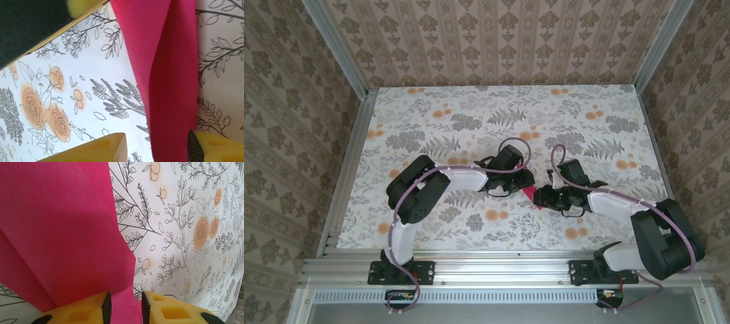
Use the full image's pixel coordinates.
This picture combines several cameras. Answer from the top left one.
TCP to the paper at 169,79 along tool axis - 0.019 m
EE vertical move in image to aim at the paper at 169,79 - up
